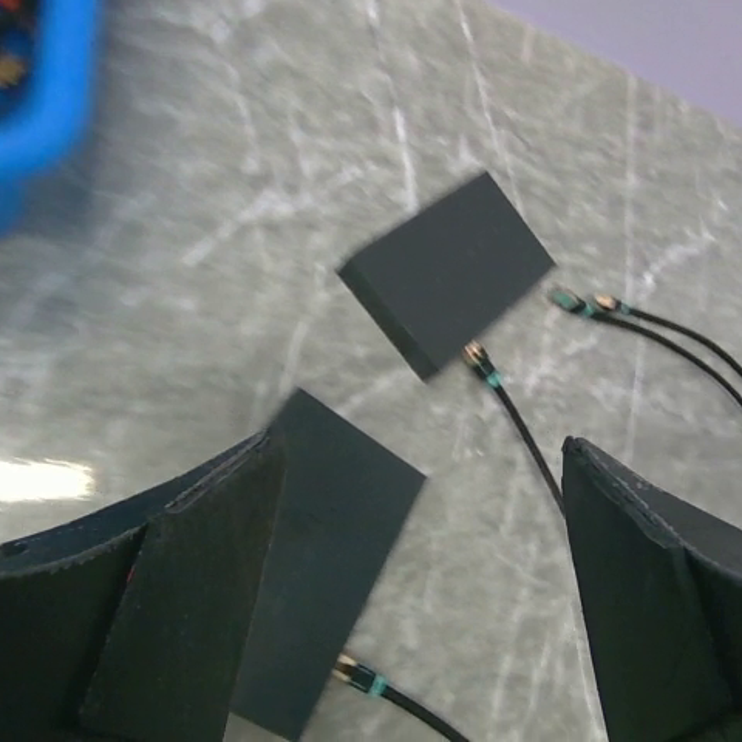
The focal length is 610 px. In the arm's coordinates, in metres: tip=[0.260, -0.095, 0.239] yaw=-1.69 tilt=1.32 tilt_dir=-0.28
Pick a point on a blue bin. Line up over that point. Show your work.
Blue bin: at (0, 155)
Where the gripper would land: (217, 538)
Offset right in the picture ≈ -0.120 m
Offset up in the picture ≈ 0.111 m
Picture right, in the arm's axes = (cos(yaw), sin(yaw)) = (cos(-1.69), sin(-1.69)) = (-0.119, -0.993)
Picture up, in the arm's axes = (-sin(yaw), cos(yaw)) = (0.993, -0.119)
Move = offset right × picture right + offset up × picture up = -0.120 × (-0.119, -0.993) + 0.111 × (0.993, -0.119) = (0.125, 0.106) m
Goal = tip + move = (0.260, -0.095) + (0.125, 0.106) = (0.385, 0.011) m
Length of the move = √(0.125² + 0.106²) = 0.164 m
Lined up already (within 0.02 m)? 0.164 ≥ 0.02, so no
